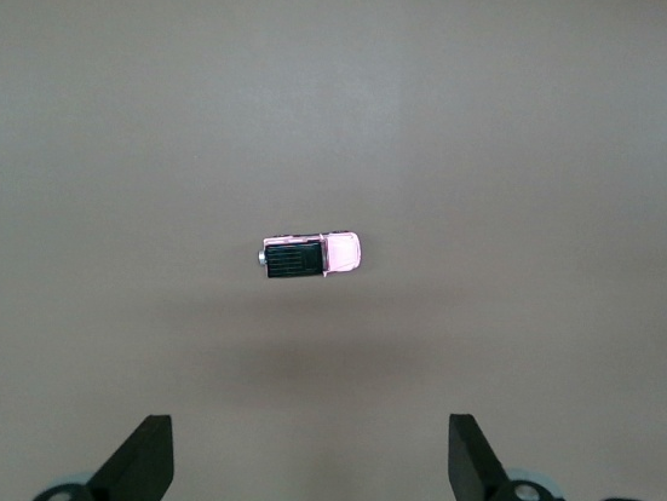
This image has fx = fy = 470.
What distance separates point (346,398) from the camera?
~675 millimeters
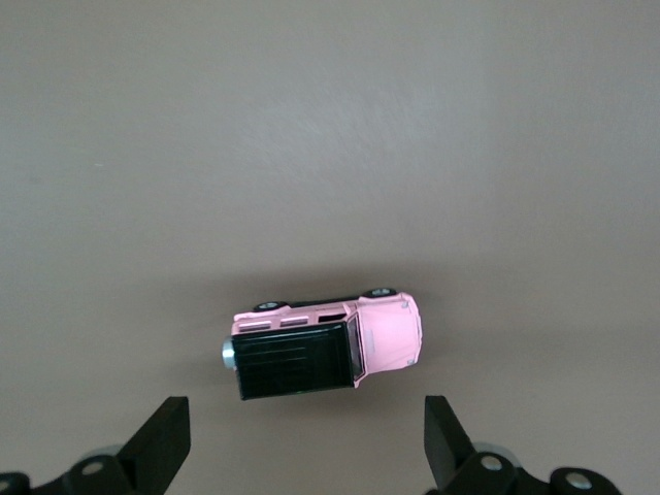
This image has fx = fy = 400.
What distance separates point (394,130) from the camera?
~275 millimeters
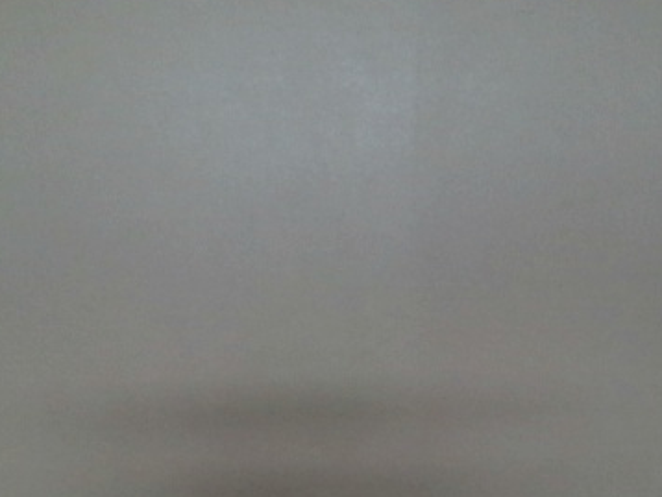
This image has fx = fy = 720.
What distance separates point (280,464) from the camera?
~631 millimeters
